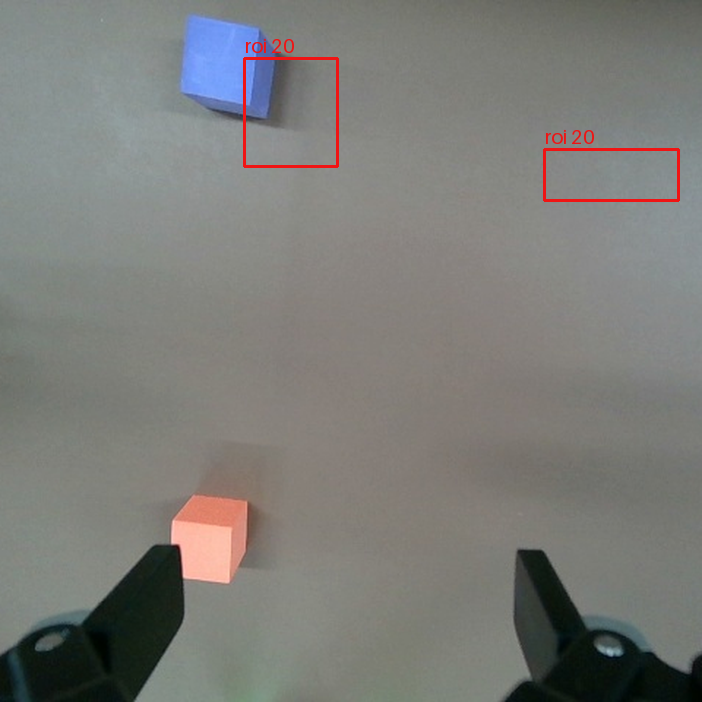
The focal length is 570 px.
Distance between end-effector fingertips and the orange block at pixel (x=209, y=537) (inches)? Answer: 17.5 in
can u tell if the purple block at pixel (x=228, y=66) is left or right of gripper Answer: left
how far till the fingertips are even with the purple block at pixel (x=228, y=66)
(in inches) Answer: 13.2 in
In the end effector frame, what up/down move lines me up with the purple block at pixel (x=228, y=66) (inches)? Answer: up 10.2 in
